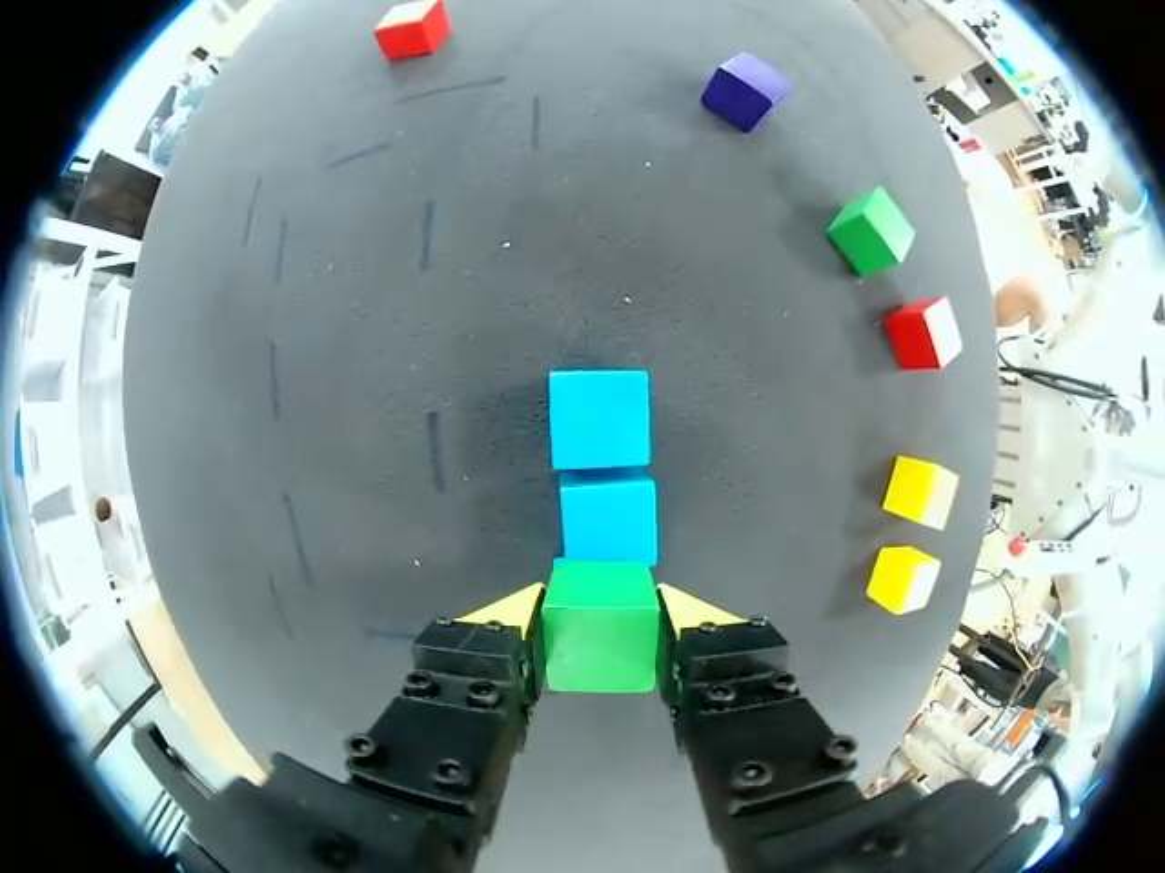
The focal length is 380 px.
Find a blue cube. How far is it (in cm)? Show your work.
Position in the image: (601, 408)
Edges: (549, 421), (649, 418)
Size in the image = √((649 - 549)² + (421 - 418)²) = 100 px
True size ≈ 3.0 cm
Distance = focal length · true size / size in the image = 380 · 3.0 / 100 = 11.4 cm
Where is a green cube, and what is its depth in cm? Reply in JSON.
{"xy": [601, 608], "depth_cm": 8.8}
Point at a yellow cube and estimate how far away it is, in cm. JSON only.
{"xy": [920, 495], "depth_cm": 13.9}
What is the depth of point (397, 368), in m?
0.135
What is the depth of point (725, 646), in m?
0.069
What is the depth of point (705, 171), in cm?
13.6
